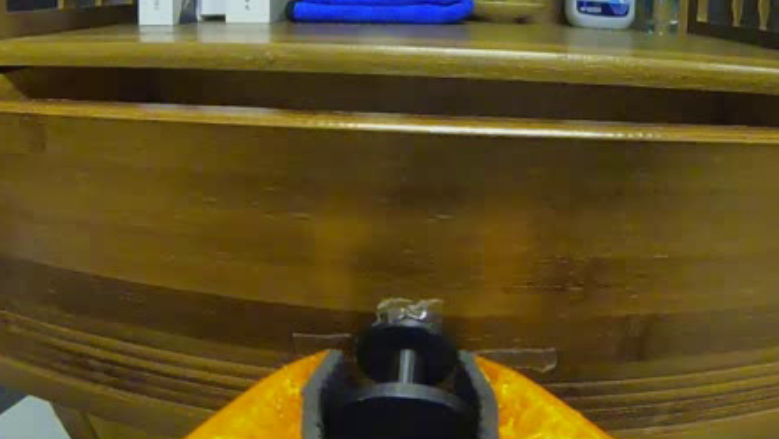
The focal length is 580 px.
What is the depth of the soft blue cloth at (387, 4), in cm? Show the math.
Physical size ≈ 13.3 cm
Endpoints: (293, 3), (471, 5)
Apparent size = √((471 − 293)² + (5 − 3)²) = 178 px
Distance from the camera = focal length × physical size ÷ apparent size = 580 × 13.3 ÷ 178 = 43.3 cm
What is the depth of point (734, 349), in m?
0.148
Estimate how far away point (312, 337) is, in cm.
15.3
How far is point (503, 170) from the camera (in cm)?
14.0
